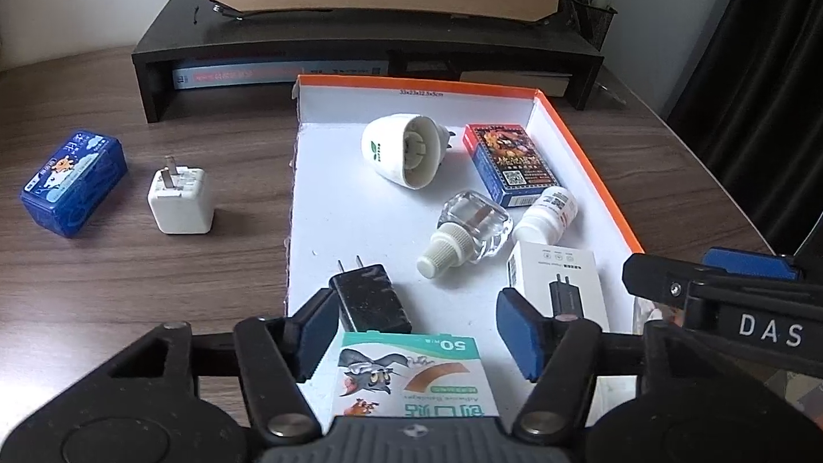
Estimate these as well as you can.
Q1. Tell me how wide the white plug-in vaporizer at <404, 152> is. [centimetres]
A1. 6.4

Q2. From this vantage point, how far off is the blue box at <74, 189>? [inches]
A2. 9.5

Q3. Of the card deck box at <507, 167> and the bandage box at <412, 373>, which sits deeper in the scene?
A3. card deck box

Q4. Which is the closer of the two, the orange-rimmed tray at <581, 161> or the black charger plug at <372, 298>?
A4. black charger plug

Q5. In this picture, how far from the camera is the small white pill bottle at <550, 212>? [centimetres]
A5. 29.4

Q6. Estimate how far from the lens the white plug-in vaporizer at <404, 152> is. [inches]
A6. 11.6

